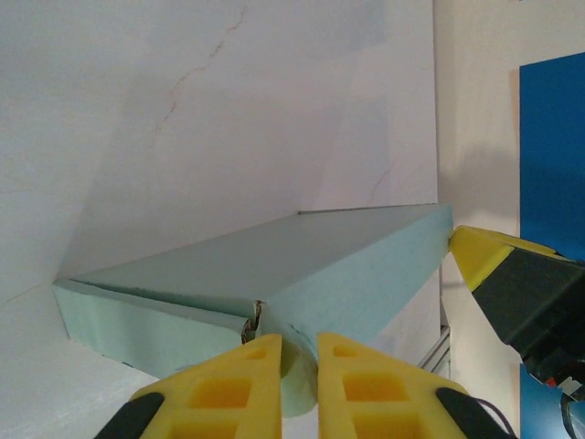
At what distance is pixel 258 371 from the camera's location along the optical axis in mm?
71

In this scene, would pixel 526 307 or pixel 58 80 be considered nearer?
pixel 58 80

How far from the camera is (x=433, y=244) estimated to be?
0.214 meters

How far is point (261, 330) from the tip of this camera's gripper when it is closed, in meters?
0.012

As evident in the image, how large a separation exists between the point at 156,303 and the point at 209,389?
0.060 m

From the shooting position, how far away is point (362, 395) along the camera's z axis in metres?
0.072

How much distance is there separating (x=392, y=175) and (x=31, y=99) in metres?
0.421

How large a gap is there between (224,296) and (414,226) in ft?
0.384

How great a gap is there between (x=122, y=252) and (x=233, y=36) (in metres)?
0.174

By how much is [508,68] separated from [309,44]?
0.485 metres

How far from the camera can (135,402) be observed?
0.061 m

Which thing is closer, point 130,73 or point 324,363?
point 324,363

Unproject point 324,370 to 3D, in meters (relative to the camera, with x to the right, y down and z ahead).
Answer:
(0.006, 0.030, 0.071)

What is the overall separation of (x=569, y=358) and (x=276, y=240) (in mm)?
170

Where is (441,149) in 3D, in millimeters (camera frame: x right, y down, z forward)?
(298, -139, 716)

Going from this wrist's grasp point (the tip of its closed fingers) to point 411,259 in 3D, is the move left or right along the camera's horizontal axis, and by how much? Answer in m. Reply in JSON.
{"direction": "right", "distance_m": 0.059}

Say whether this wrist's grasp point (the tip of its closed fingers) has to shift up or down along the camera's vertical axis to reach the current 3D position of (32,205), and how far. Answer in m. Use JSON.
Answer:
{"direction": "up", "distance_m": 0.041}

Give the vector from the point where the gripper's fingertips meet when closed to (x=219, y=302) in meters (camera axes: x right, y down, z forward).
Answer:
(-0.023, -0.010, 0.014)

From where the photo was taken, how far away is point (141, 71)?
0.207 m

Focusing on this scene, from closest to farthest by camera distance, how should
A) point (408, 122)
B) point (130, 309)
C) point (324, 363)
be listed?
point (324, 363)
point (130, 309)
point (408, 122)

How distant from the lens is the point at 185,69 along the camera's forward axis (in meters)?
0.231

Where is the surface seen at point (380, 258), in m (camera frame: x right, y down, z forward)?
(0.038, 0.017, 0.155)

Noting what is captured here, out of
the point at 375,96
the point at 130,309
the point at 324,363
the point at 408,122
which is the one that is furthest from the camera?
the point at 408,122

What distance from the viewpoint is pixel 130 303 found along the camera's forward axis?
0.127m

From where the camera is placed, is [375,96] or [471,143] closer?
[375,96]

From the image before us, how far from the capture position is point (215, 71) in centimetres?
25.0

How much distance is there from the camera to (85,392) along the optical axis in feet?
0.603
